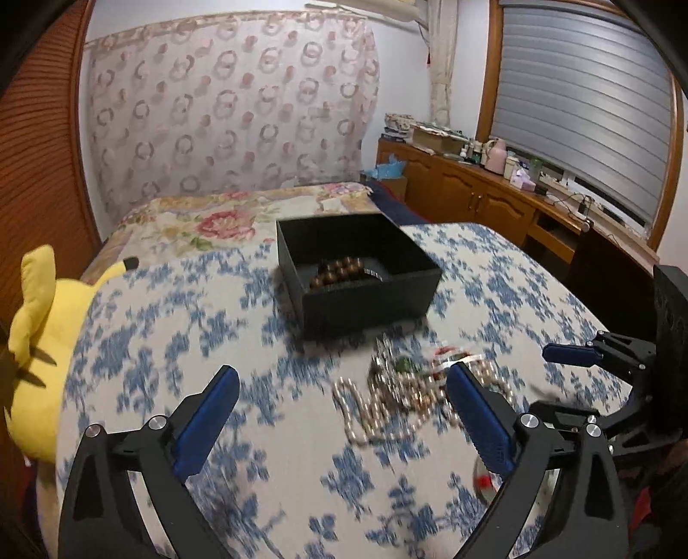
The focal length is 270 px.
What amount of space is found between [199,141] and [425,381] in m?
2.05

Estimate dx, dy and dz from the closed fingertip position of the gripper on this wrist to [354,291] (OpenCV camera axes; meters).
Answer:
(0.008, -0.036, 0.067)

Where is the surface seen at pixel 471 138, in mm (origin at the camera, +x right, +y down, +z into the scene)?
(982, -1185, 1613)

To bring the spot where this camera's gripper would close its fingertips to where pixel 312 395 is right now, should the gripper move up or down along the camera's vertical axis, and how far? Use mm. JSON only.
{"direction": "down", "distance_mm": 40}

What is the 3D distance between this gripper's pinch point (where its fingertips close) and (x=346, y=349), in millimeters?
89

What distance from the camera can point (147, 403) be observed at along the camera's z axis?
0.494 ft

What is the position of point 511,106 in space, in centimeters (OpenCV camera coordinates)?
(120.7, -133.8, 125.3)

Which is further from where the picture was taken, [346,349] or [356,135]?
[356,135]

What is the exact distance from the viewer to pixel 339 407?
6.99 inches

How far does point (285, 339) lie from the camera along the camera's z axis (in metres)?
0.22

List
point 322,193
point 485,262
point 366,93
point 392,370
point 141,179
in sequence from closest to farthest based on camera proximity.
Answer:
point 392,370, point 485,262, point 322,193, point 141,179, point 366,93

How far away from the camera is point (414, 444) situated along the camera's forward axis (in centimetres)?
15.7

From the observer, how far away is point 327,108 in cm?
170.1

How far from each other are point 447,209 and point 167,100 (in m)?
2.11

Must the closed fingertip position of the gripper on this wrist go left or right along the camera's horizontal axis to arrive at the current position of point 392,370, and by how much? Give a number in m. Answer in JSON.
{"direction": "right", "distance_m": 0.037}

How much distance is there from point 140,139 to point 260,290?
6.544 feet

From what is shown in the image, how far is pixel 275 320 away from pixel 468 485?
0.21m

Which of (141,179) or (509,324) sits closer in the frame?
(509,324)

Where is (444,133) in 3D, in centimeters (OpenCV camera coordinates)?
(67.3, -105.8, 144.2)

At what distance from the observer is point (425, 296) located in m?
0.24

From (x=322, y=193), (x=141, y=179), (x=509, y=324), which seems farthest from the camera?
(x=141, y=179)

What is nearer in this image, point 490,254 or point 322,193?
point 490,254

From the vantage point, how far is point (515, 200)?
112.6cm

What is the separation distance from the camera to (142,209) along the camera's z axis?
0.95m

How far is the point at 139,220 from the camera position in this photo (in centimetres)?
89.5

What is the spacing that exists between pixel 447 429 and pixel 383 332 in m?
0.10

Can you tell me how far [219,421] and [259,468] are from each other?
78 mm
